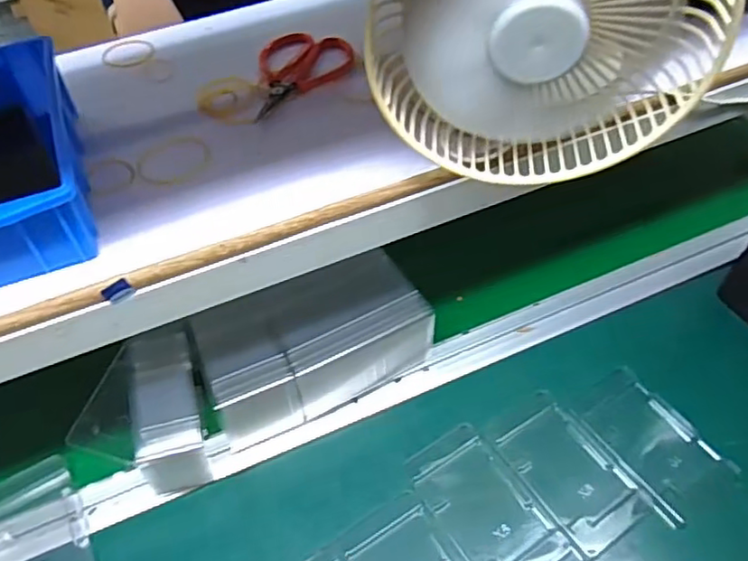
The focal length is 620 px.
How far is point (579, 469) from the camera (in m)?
0.516
